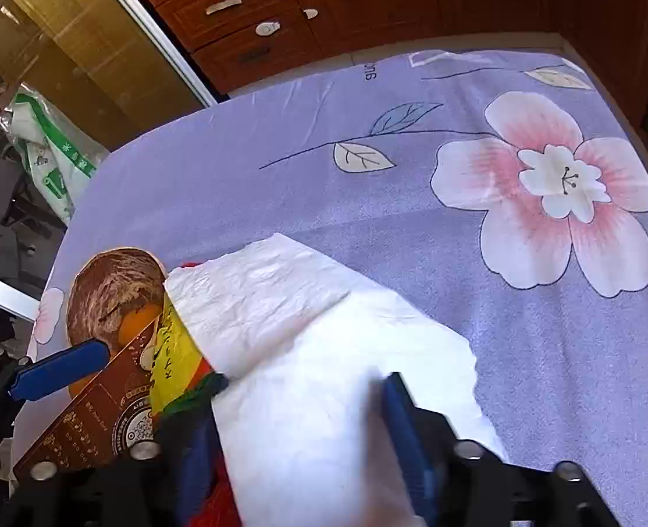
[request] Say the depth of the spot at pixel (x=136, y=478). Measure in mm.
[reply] Approximately 57 millimetres.
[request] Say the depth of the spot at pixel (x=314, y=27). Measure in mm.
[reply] Approximately 958 millimetres.
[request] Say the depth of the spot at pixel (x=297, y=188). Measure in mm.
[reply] Approximately 253 millimetres.
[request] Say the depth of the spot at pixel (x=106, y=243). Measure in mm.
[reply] Approximately 316 millimetres.
